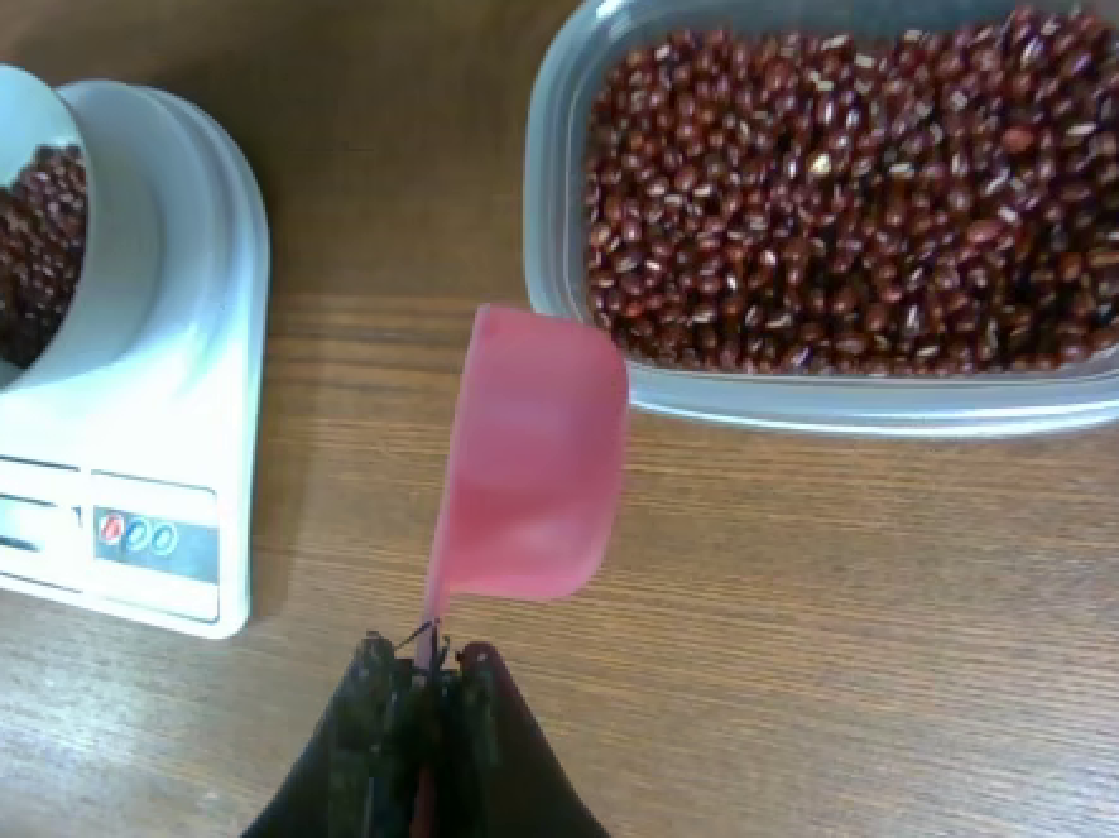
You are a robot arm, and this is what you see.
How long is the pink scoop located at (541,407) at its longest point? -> approx. 42mm
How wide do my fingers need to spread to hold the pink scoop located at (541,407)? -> approx. 25mm
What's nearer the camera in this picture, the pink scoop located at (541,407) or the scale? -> the pink scoop
